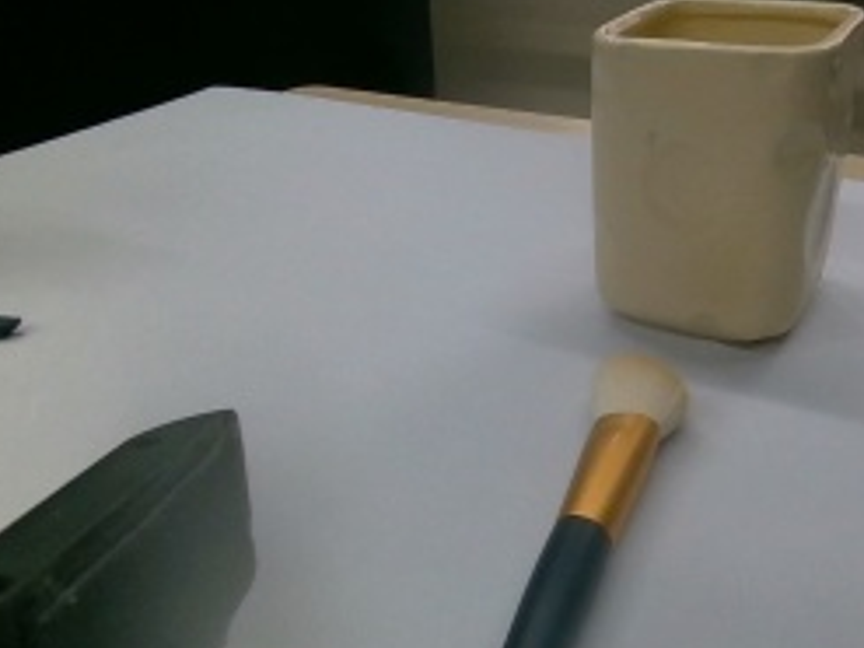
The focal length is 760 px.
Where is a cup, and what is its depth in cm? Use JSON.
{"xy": [722, 78], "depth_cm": 23.4}
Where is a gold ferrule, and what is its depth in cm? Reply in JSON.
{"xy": [617, 450], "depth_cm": 22.5}
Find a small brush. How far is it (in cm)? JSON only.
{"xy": [638, 387], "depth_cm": 24.3}
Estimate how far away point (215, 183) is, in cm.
47.2
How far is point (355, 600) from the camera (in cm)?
20.4
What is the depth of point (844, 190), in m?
0.413
